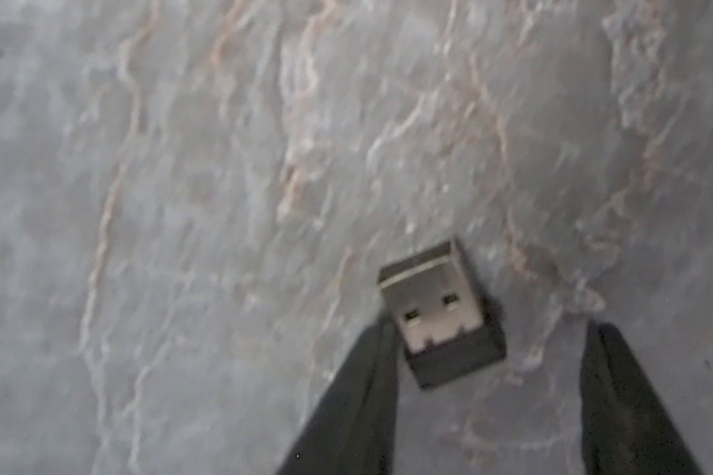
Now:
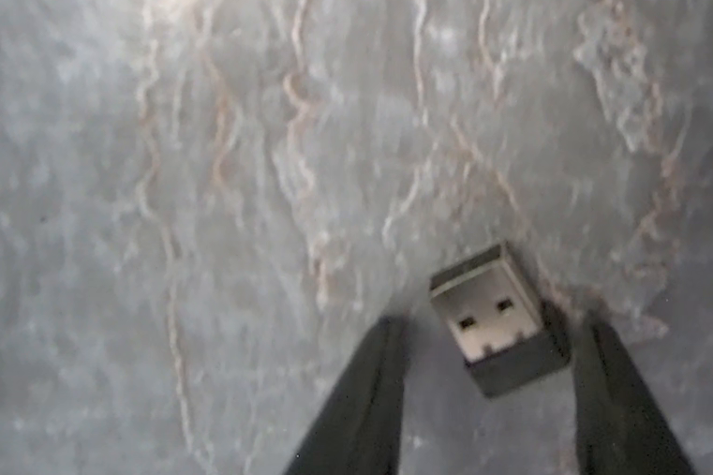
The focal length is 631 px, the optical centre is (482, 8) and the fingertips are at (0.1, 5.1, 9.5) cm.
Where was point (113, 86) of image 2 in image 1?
out of view
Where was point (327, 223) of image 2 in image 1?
[315, 131]
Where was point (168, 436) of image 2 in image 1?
[61, 328]
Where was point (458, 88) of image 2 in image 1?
[487, 26]
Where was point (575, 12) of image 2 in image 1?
out of view
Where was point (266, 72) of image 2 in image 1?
out of view
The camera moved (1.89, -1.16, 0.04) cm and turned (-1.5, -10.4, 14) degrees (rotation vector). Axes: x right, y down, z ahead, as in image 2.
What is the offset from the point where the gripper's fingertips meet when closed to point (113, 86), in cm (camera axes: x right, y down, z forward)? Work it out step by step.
In image 1: out of view, so can't triangulate
Depth by eye ≈ 8.1 cm
Right of the camera = (x - centre x) * depth / focal length = (113 - 482) * 8.1 / 631 = -4.7 cm
Down from the camera = (y - centre y) * depth / focal length = (86 - 8) * 8.1 / 631 = 1.0 cm
Offset = (right, down, depth) - fingertips = (-4.7, 1.0, 8.1) - (0.1, 5.1, 9.5) = (-4.8, -4.1, -1.4) cm
Would closing now pinch that exact spot? no
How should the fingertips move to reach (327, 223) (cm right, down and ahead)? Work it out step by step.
In image 1: (315, 131)
Lens distortion: small
Corrected for the turn = (315, 131) rotated by (1.5, 10.4, -14) degrees = (464, 133)
Disparity in x = 464 - 327 = 137 px
Pixels from centre = 464 - 482 = -18 px
Depth = (focal length * move right - pixels from centre * move ahead) / disparity = (631 * 1.89 - (-18) * 0.04) / 137 = (1192.59 - (-0.72)) / 137 = 1193.31 / 137 = 8.7 cm
Right of the camera ≈ -2.1 cm
Down from the camera ≈ 2.8 cm
Offset = (right, down, depth) - fingertips = (-2.1, 2.8, 8.7) - (0.1, 5.1, 9.5) = (-2.2, -2.3, -0.8) cm
Would closing now pinch that exact spot? no
